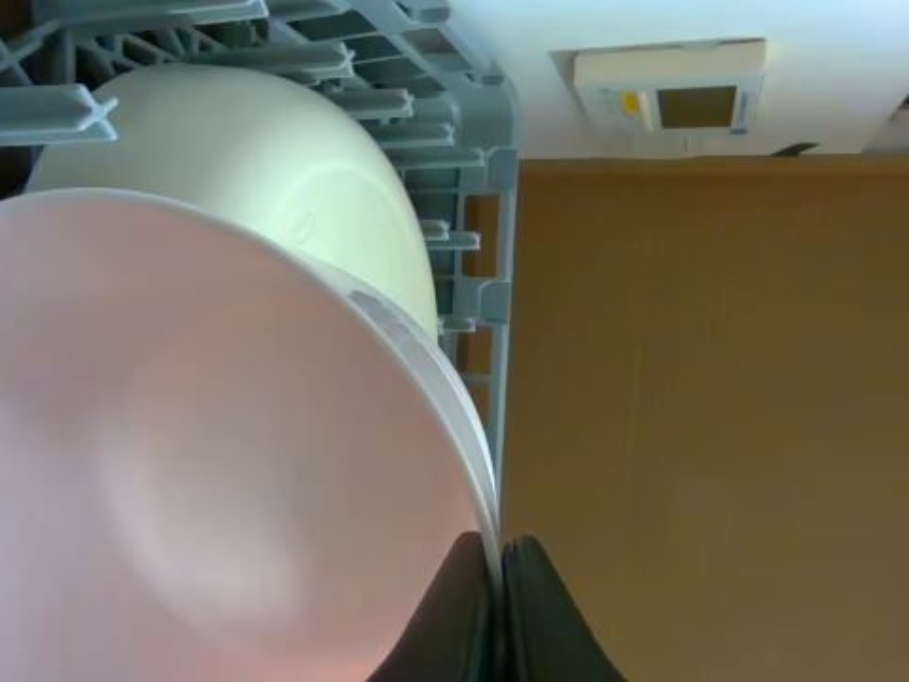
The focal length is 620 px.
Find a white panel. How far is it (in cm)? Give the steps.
Pixel: (673, 86)
Edges: (583, 108), (759, 94)
Apparent size = sqrt((759 - 583)^2 + (108 - 94)^2) = 177 px
Real size ≈ 12.0 cm
Depth = focal length * real size / apparent size = 620 * 12.0 / 177 = 42.0 cm
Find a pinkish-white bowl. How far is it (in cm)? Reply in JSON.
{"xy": [178, 476], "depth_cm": 14.2}
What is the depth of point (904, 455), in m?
0.565
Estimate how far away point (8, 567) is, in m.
0.128
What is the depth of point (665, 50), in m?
0.396
